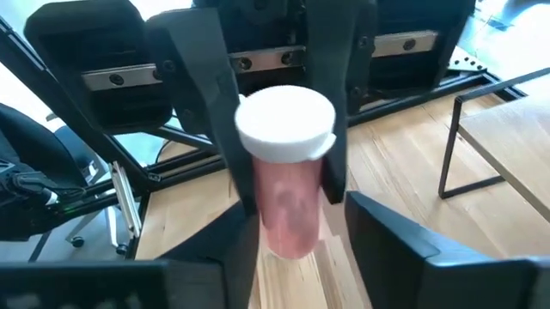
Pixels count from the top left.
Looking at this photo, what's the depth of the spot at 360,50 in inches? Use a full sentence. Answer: The spot at 360,50 sits 4.9in from the camera.
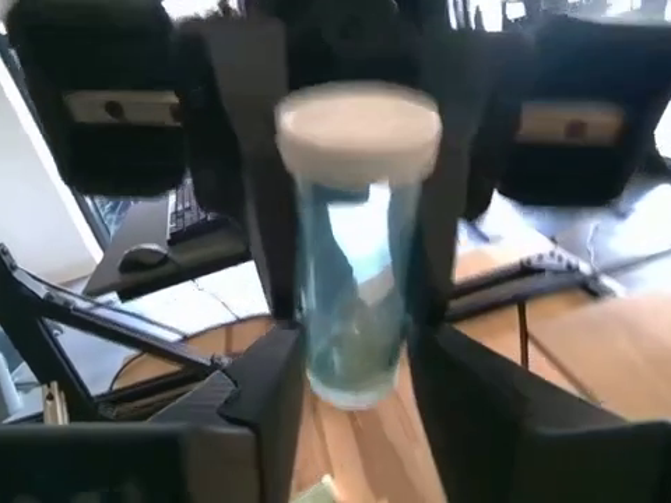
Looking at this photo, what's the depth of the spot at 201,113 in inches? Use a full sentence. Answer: The spot at 201,113 sits 5.5in from the camera.
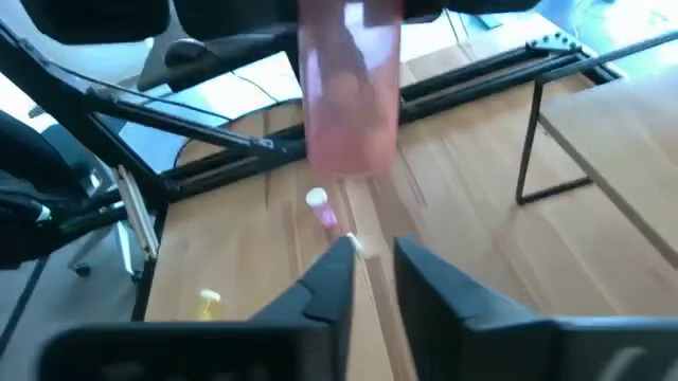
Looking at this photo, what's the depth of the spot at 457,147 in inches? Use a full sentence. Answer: The spot at 457,147 sits 20.2in from the camera.
